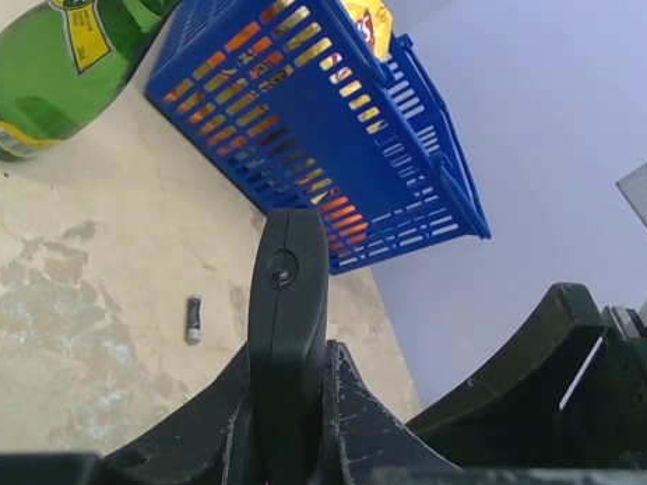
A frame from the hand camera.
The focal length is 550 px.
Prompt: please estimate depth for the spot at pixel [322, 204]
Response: ~619 millimeters

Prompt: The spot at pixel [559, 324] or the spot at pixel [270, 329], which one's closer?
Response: the spot at pixel [270, 329]

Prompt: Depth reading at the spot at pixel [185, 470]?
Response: ~65 millimeters

